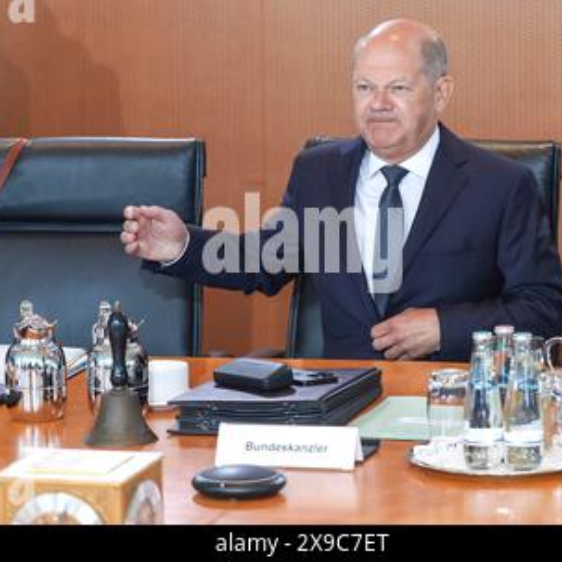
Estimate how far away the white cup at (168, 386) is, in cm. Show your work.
Edges: (166, 359), (166, 407)
Physical size ≈ 7.5 cm
Size in the image = 407 − 359 = 48 px
Focal length ≈ 2600 px
Depth = focal length × physical size / size in the image = 2600 × 7.5 / 48 = 406.2 cm
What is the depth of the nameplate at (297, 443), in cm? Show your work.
Edges: (215, 444), (361, 449)
Physical size ≈ 18.8 cm
Size in the image = √((361 − 215)² + (449 − 444)²) = 146 px
Depth = focal length × physical size / size in the image = 2600 × 18.8 / 146 = 334.8 cm
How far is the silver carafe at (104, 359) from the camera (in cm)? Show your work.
Edges: (102, 301), (144, 410)
Physical size ≈ 17.9 cm
Size in the image = √((144 − 102)² + (410 − 301)²) = 117 px
Depth = focal length × physical size / size in the image = 2600 × 17.9 / 117 = 397.8 cm
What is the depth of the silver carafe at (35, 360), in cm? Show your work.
Edges: (31, 301), (26, 421)
Physical size ≈ 18.1 cm
Size in the image = √((31 − 26)² + (421 − 301)²) = 120 px
Depth = focal length × physical size / size in the image = 2600 × 18.1 / 120 = 392.2 cm
